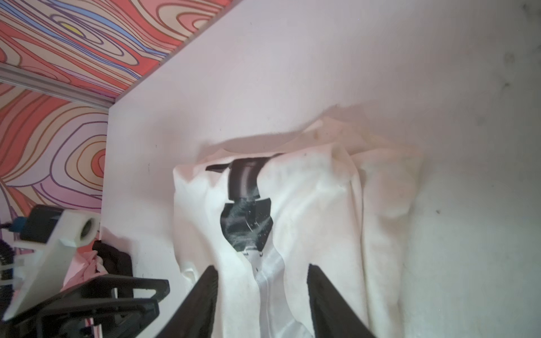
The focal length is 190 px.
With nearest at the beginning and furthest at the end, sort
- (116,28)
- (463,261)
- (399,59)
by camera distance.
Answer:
(463,261)
(399,59)
(116,28)

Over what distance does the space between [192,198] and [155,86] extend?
31.4 centimetres

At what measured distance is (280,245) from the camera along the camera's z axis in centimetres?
17.5

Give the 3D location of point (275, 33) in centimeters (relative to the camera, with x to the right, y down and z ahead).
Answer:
(1.8, -15.3, 23.0)

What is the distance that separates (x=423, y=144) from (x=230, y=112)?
21.5 cm

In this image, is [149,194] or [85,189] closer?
[149,194]

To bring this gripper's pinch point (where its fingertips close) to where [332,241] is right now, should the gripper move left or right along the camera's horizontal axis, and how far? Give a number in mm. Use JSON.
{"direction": "right", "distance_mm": 58}

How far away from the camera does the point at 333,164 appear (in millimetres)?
141

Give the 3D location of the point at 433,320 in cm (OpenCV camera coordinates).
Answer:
(11.6, 9.6, 12.7)

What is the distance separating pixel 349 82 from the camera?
0.173 m

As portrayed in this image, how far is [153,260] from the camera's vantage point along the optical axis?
1.180 feet

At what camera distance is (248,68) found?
252 mm

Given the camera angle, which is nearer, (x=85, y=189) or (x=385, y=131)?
(x=385, y=131)

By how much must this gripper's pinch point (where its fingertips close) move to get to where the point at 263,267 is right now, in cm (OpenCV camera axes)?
(0.4, 4.1, 9.2)

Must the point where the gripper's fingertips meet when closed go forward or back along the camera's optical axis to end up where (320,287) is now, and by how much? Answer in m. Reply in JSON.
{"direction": "back", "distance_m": 0.018}

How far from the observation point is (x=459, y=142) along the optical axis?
127mm

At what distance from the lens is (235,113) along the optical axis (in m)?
0.259

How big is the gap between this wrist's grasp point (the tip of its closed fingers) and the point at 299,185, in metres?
0.081

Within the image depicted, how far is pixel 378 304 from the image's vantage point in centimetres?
13.6

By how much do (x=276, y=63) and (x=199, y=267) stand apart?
0.247 metres

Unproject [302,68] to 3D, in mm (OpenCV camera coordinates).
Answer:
(45, -100, 203)

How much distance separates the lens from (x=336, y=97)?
0.179 metres

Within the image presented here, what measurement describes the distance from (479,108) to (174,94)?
0.403m

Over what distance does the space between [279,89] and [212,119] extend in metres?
0.118

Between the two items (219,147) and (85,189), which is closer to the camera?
(219,147)

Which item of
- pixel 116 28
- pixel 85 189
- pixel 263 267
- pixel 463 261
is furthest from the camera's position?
pixel 85 189

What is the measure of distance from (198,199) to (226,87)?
0.156m
